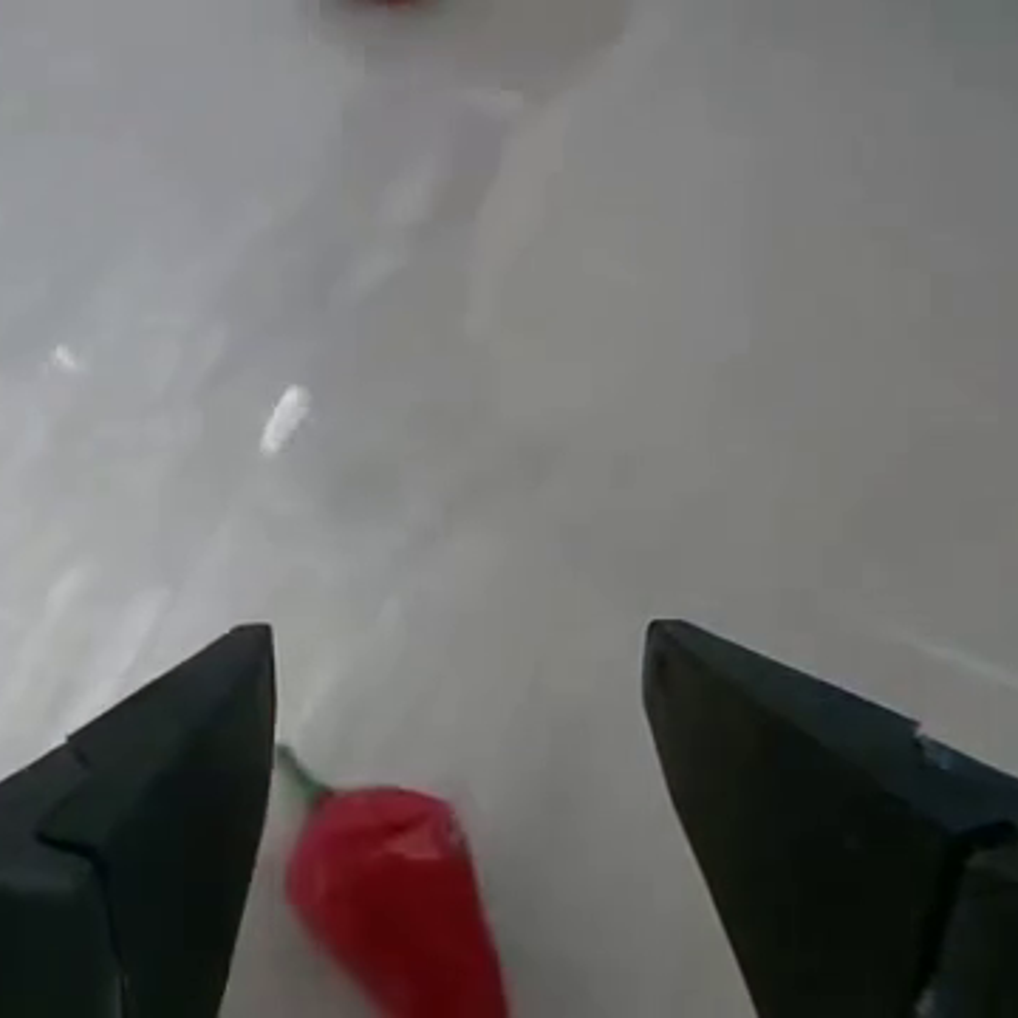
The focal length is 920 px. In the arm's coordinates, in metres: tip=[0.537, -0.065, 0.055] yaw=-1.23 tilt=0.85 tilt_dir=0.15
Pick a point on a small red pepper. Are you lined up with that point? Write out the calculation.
Small red pepper: at (380, 863)
Spot straight below the gripper: (377, 765)
Error right in the picture ≈ -0.003 m
Error up in the picture ≈ -0.017 m
Picture right, in the arm's axes = (cos(yaw), sin(yaw)) = (cos(-1.23), sin(-1.23)) = (0.334, -0.942)
Picture up, in the arm's axes = (-sin(yaw), cos(yaw)) = (0.942, 0.334)
Move = error right × picture right + error up × picture up = -0.003 × (0.334, -0.942) + (-0.017) × (0.942, 0.334) = (-0.017, -0.003) m
Target = tip + move = (0.537, -0.065) + (-0.017, -0.003) = (0.520, -0.068) m
Length of the move = √((-0.017)² + (-0.003)²) = 0.017 m
Lined up (within 0.02 m)? 0.017 < 0.02, so yes
